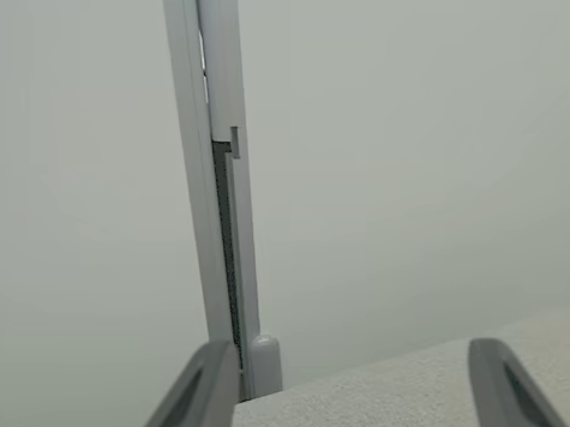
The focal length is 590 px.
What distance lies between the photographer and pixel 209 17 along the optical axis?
2.043 ft

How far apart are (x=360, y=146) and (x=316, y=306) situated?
0.210 metres

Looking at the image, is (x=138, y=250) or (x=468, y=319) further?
(x=468, y=319)

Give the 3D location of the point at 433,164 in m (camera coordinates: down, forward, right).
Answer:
(-0.063, 0.763, 0.192)

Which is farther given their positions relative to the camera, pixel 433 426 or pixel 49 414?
pixel 49 414

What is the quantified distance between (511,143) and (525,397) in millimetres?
776

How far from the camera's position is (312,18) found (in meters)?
0.655

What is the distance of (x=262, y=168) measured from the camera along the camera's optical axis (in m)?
0.681

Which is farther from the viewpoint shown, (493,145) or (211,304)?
(493,145)

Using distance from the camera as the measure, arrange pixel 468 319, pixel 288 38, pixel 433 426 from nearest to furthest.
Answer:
1. pixel 433 426
2. pixel 288 38
3. pixel 468 319

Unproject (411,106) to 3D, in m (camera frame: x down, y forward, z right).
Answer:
(-0.128, 0.726, 0.152)

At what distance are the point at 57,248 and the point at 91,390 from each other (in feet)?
0.565

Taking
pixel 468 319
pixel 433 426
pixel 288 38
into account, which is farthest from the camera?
pixel 468 319

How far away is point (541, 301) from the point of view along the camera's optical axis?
0.913m

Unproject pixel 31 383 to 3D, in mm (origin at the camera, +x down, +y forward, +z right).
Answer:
(183, 646, -271)

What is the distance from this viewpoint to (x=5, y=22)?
55.9 centimetres

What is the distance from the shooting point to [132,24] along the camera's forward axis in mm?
597

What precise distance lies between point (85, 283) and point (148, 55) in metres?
0.238

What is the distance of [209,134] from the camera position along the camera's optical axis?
661 millimetres

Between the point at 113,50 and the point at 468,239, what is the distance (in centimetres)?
50.7

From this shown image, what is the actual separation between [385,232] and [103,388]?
15.37 inches

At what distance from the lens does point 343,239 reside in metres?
0.747

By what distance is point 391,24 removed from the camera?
0.688 metres
